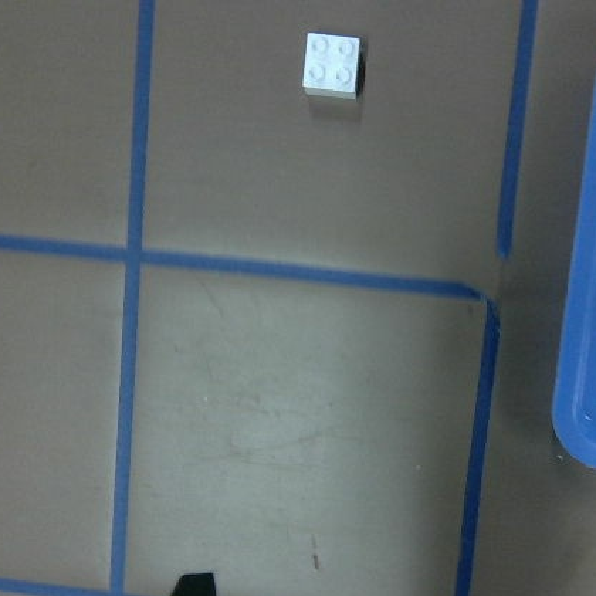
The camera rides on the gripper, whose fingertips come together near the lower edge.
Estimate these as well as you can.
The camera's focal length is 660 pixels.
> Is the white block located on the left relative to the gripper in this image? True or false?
True.
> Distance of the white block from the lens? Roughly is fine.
406 millimetres.
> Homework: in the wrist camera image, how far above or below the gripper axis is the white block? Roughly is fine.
Up by 205 millimetres.
